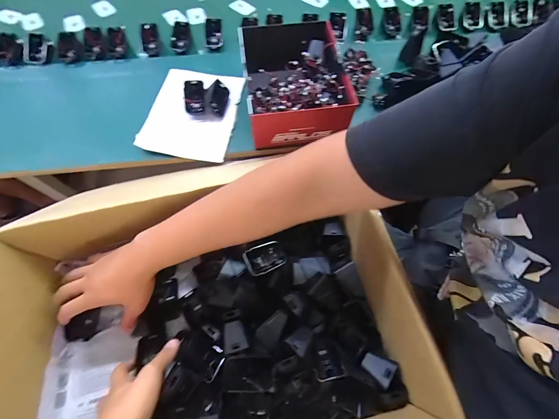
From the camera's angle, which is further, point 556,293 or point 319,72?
point 319,72

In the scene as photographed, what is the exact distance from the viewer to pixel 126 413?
0.265 metres

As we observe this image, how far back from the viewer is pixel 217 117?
519mm

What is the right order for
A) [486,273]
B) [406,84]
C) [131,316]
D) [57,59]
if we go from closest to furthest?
[486,273] < [131,316] < [406,84] < [57,59]

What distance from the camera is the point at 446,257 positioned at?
454 mm

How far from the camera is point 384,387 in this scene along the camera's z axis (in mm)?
346

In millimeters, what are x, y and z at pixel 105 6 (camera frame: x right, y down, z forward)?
(-445, -518, 650)

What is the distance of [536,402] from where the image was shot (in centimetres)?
18.0

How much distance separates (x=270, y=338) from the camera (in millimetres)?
394

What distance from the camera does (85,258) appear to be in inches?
18.05

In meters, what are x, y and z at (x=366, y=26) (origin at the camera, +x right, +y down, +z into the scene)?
(0.210, -0.443, 0.616)

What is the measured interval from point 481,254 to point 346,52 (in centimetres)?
49.6

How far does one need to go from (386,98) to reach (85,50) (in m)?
0.678

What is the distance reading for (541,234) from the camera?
0.199 meters

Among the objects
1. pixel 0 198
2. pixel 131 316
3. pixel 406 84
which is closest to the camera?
pixel 131 316

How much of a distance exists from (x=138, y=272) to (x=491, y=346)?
41.0 centimetres

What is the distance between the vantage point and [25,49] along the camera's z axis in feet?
1.820

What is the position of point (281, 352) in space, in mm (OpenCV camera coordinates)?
(2, 217, 386)

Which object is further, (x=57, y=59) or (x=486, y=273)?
(x=57, y=59)

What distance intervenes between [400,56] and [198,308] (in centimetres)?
69.5

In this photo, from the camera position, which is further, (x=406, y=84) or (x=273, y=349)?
(x=406, y=84)

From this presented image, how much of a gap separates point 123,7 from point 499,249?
3.603 ft

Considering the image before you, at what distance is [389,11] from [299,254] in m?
0.623
